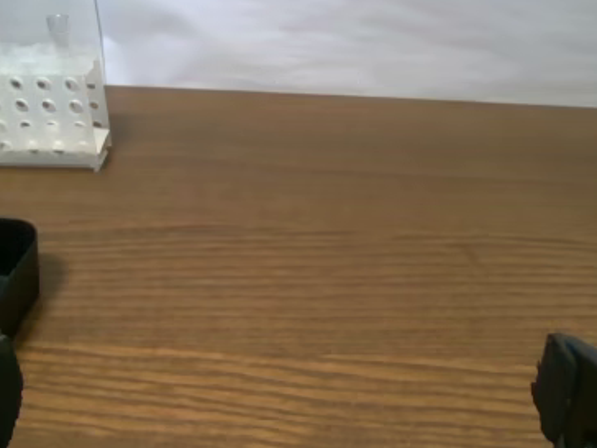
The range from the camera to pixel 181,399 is 28.7 centimetres.
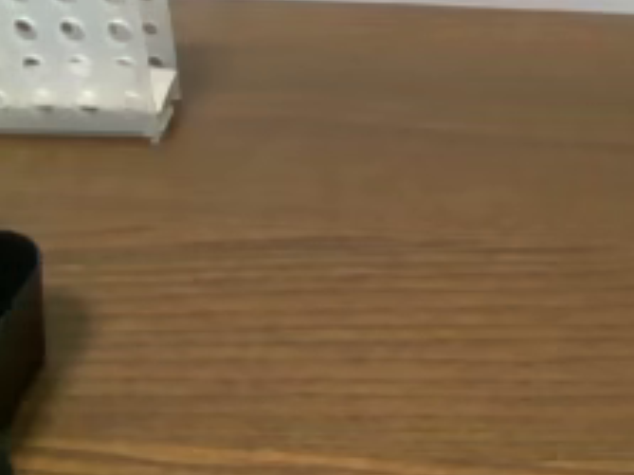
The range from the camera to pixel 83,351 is 36.8 centimetres.
